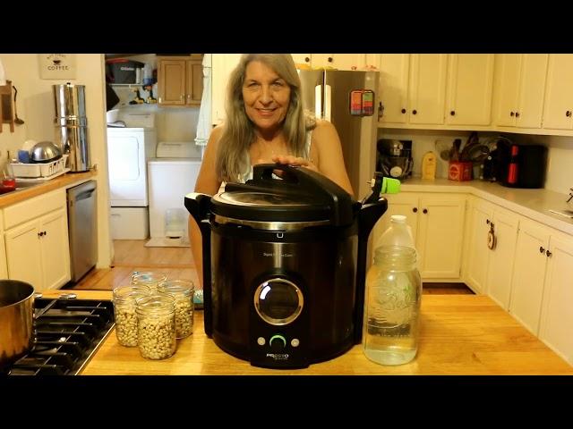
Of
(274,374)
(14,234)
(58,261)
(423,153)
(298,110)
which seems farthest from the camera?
(423,153)

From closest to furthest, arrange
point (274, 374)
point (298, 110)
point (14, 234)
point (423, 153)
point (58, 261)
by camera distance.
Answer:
point (274, 374) → point (298, 110) → point (14, 234) → point (58, 261) → point (423, 153)

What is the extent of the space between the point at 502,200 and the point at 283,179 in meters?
2.85

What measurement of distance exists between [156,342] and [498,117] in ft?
12.6

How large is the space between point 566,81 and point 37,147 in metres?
3.61

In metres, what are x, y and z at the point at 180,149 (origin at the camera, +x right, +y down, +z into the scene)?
(-1.29, -0.79, 6.22)

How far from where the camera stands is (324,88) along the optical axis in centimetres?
371

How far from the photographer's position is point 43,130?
4.34 metres

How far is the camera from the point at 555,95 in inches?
129

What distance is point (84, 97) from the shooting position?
4270mm

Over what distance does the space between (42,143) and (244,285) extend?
11.4ft

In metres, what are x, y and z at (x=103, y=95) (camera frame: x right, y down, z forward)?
(-1.58, -1.03, 4.40)

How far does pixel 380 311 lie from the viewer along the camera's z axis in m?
0.93

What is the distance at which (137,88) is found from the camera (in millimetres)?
6230

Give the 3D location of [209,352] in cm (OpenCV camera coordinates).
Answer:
(-14, 25, 94)

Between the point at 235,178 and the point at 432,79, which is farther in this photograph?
the point at 432,79

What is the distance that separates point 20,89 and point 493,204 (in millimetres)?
3796

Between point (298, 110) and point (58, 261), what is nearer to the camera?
point (298, 110)

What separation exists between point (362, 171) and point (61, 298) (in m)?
2.94

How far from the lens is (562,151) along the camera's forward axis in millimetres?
3682

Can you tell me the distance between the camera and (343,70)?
3795 mm

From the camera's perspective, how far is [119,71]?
609cm

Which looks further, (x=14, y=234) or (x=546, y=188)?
(x=546, y=188)
